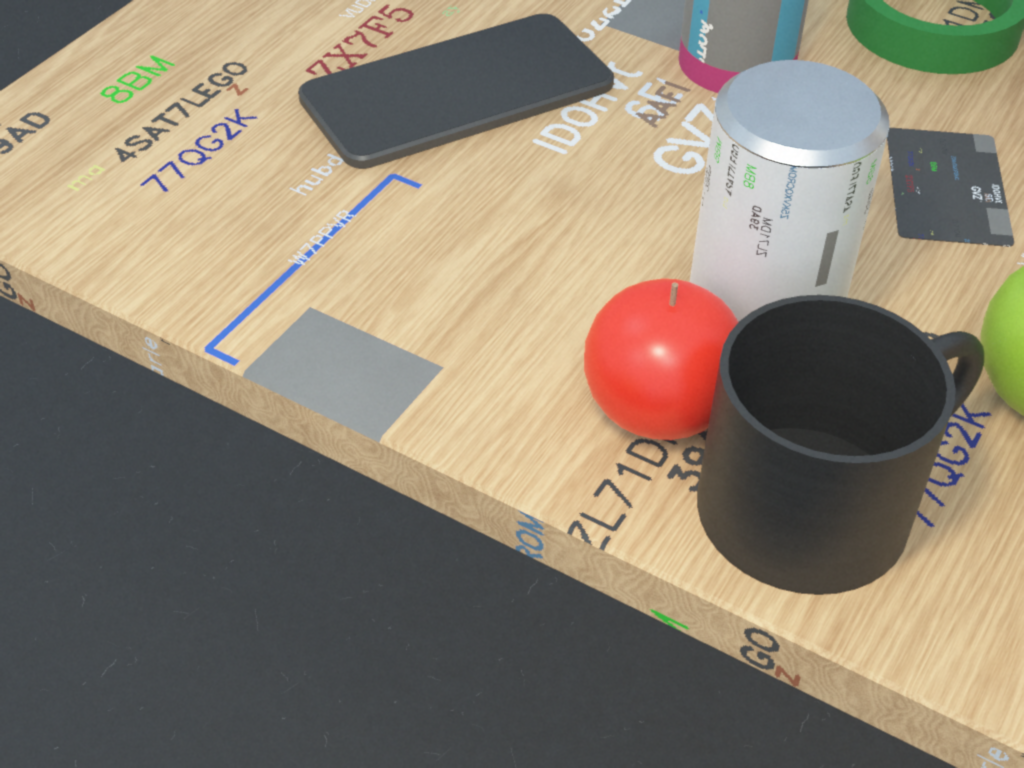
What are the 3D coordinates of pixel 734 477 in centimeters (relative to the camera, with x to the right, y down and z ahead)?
(8.0, 3.4, 53.4)

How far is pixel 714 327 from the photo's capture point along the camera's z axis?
0.57 metres

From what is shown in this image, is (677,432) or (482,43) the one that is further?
(482,43)

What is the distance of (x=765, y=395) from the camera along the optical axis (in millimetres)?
587

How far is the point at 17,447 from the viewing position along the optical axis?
1.58 m

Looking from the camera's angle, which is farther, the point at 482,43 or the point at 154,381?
the point at 154,381

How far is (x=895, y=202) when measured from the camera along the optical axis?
71.3 centimetres

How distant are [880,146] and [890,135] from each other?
0.683ft

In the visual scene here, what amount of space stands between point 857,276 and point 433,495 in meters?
0.22

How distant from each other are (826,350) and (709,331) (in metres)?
0.05

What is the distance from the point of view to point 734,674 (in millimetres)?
1398

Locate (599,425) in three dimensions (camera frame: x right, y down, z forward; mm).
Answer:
(36, 17, 610)

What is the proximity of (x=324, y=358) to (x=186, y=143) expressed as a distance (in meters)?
0.17

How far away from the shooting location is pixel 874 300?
66.6 cm

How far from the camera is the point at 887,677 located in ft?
1.74

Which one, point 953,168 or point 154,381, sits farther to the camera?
point 154,381

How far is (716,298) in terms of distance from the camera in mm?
585
